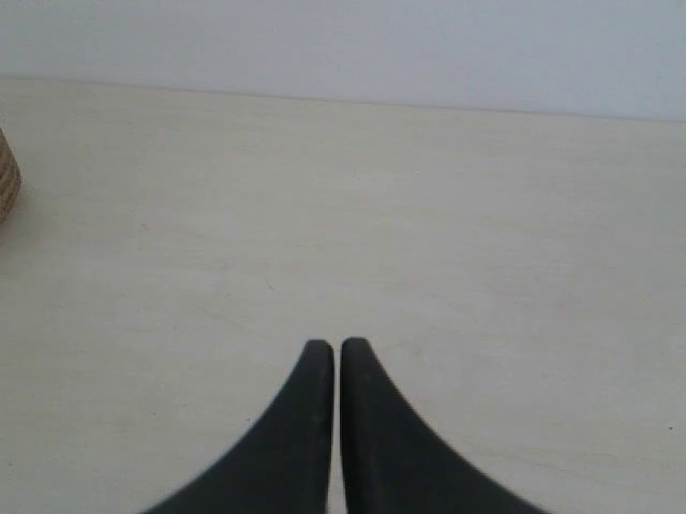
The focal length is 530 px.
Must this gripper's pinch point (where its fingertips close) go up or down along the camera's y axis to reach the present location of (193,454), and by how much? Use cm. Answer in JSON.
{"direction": "down", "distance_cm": 8.7}

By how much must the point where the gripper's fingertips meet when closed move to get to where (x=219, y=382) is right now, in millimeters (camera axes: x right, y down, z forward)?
(-74, 58, 203)

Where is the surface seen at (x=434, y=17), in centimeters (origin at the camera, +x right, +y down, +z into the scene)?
(10.3, -24.1, 58.9)

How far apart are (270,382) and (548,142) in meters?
0.42

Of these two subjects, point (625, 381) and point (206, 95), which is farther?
point (206, 95)

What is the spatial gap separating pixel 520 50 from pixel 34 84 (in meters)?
0.61

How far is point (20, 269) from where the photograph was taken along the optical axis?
0.40m

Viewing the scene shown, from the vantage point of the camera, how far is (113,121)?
0.61m

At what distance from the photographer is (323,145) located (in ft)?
1.87

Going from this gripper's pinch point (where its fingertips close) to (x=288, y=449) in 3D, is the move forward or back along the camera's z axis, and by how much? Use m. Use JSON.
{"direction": "back", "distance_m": 0.045}

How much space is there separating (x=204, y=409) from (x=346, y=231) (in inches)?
7.58

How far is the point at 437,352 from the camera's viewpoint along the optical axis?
345 mm

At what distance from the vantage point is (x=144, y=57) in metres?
0.67

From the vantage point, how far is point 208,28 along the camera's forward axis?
24.97 inches

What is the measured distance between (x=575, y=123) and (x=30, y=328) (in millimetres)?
579

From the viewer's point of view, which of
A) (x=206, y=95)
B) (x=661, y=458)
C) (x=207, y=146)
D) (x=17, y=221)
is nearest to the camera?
(x=661, y=458)

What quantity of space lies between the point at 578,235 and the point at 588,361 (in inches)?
5.47

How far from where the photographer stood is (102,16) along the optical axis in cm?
64.3

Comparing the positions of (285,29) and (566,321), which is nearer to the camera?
(566,321)

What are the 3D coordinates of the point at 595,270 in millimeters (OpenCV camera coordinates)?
(196, 27, 411)

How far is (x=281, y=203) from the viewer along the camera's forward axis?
0.48 meters

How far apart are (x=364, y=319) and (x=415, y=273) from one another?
0.207 feet

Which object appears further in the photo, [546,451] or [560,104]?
[560,104]

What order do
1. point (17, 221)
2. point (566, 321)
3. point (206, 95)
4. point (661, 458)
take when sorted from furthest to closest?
1. point (206, 95)
2. point (17, 221)
3. point (566, 321)
4. point (661, 458)

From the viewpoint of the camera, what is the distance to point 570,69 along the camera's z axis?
605mm

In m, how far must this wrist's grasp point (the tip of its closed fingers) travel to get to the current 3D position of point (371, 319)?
0.25

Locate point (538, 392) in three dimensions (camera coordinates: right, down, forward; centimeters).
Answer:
(11.9, 9.6, 32.2)
